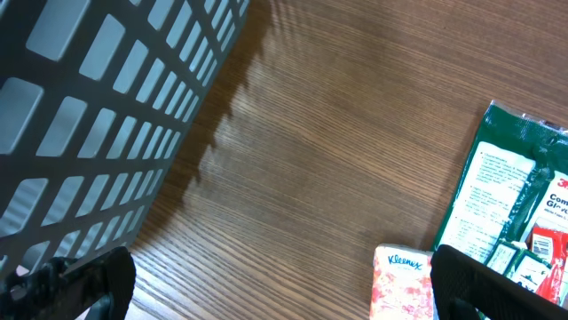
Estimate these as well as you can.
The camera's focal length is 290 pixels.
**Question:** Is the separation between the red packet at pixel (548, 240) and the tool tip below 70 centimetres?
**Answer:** yes

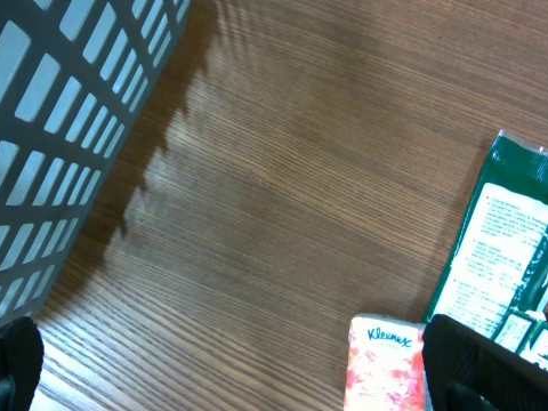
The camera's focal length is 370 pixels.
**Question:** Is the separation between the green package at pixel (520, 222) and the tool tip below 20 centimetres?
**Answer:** no

